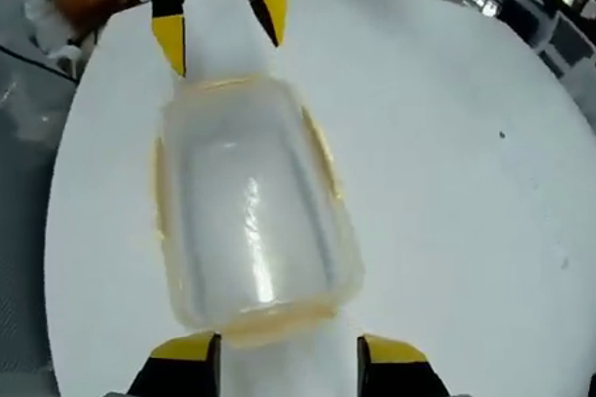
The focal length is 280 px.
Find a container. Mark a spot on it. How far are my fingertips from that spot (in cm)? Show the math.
Where the fingertips would meet: pixel (307, 328), depth ≈ 12.8 cm
Container: pixel (254, 205), depth ≈ 23.1 cm
Ahead = object depth − fingertip depth = 23.1 − 12.8 = 10.3 cm
Right of the fingertips ≈ -3.7 cm
Down from the fingertips ≈ -6.4 cm
Straight-line distance = √(ahead² + right² + down²) = √(10.3² + (-3.7)² + (-6.4)²) = 12.7 cm
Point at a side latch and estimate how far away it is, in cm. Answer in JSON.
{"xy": [319, 145], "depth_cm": 25.9}
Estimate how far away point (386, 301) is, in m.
0.205
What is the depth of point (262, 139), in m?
0.258
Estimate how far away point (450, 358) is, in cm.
18.6
